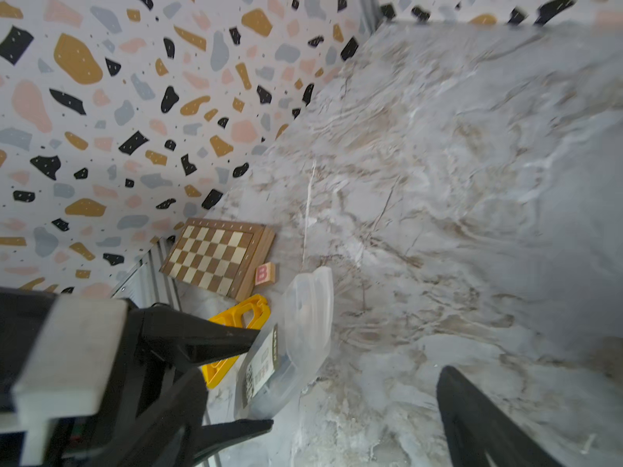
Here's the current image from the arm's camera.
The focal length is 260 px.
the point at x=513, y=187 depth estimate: 29.3cm
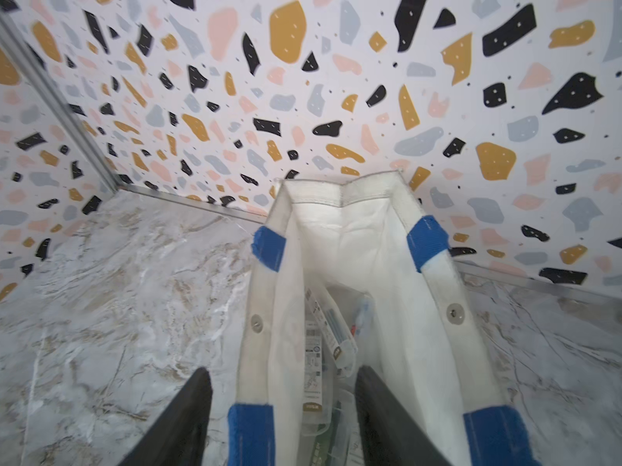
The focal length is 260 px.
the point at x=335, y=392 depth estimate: 34.4cm
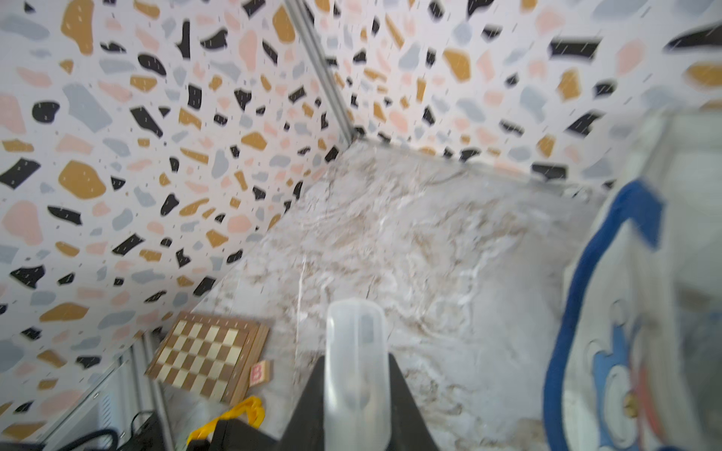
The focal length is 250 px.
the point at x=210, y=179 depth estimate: 59.5cm
